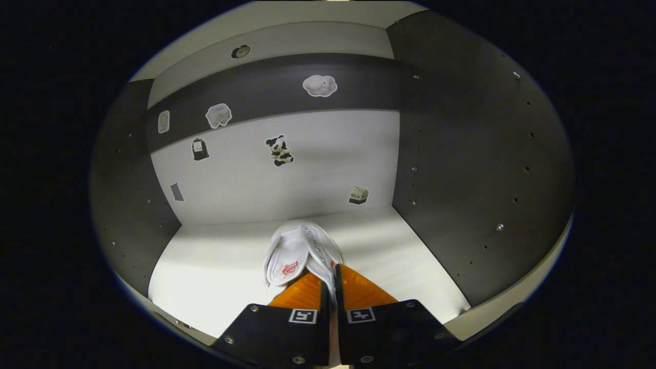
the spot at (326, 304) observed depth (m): 0.074
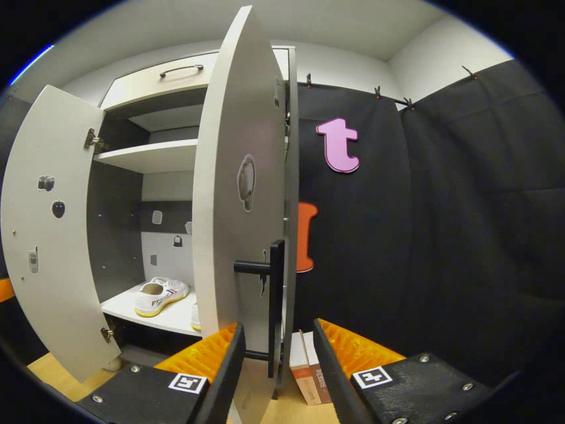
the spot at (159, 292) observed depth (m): 0.457
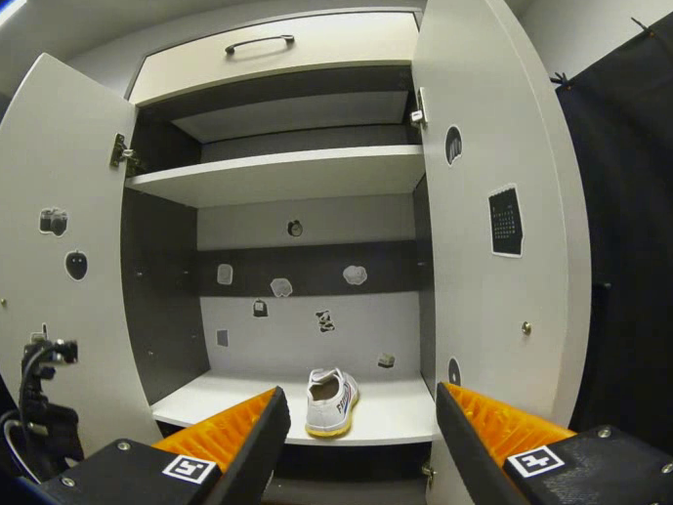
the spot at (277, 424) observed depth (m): 0.132
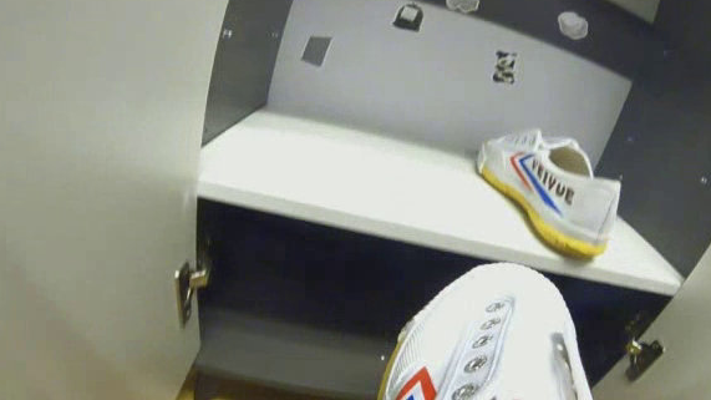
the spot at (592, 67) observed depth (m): 0.735
